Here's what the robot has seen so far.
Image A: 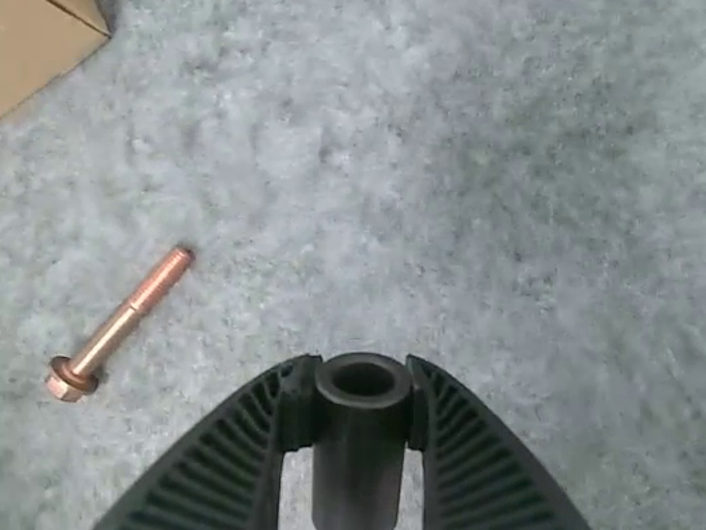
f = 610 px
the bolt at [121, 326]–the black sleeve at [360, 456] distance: 150 mm
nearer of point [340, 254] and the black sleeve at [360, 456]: The black sleeve at [360, 456]
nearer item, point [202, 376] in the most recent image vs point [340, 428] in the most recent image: Point [340, 428] in the most recent image
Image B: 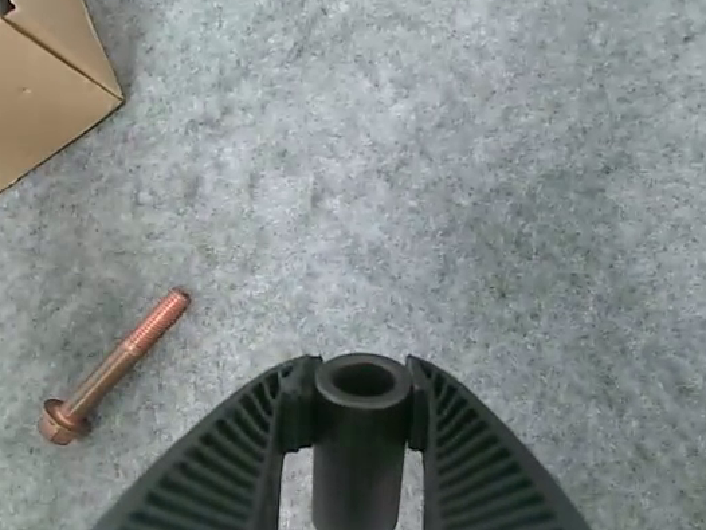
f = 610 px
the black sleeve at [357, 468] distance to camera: 122 mm
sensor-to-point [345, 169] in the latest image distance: 240 mm
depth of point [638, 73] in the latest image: 212 mm
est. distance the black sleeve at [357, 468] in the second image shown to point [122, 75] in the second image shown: 235 mm
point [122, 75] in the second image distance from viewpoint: 288 mm
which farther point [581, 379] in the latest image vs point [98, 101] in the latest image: Point [98, 101] in the latest image
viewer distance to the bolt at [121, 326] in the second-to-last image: 240 mm
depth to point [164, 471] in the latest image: 93 mm
